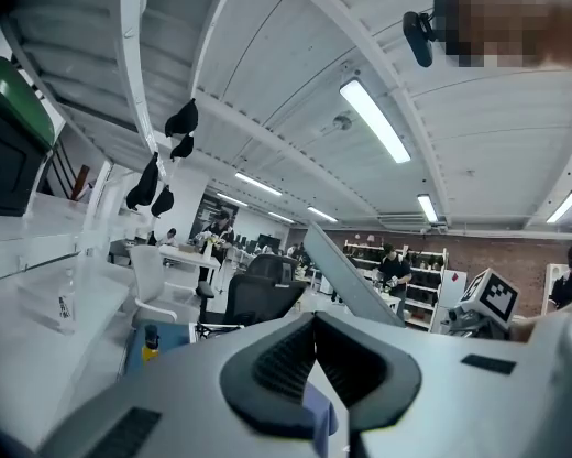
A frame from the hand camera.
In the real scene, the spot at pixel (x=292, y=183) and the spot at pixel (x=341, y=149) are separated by 1.91 metres, point to point.
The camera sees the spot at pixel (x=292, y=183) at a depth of 4.15 metres.
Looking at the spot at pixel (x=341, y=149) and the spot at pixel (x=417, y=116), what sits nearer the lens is the spot at pixel (x=417, y=116).
